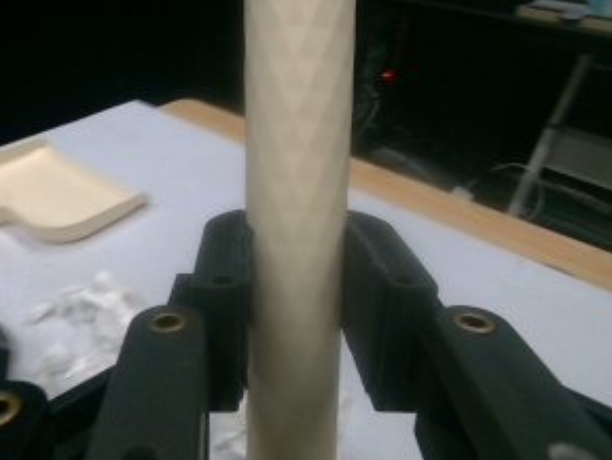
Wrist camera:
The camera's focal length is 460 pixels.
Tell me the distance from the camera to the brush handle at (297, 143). ~89 millimetres
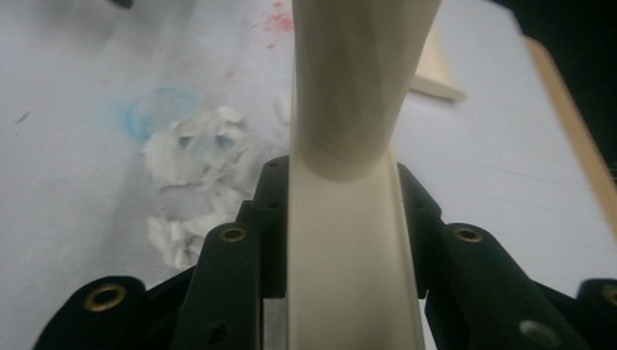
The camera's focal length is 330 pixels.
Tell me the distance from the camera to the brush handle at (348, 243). ~77 millimetres
